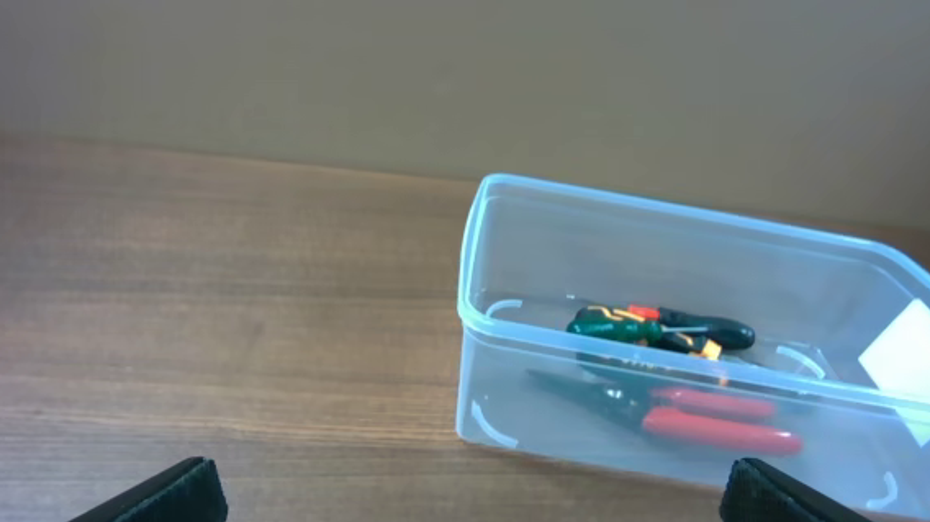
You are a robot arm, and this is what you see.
(1) The red-handled pliers - right of the hand or not? (yes/no)
Solution: Yes
(2) The white label - right of the hand or not? (yes/no)
Solution: Yes
(3) The container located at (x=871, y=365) - right of the hand or not? (yes/no)
Solution: Yes
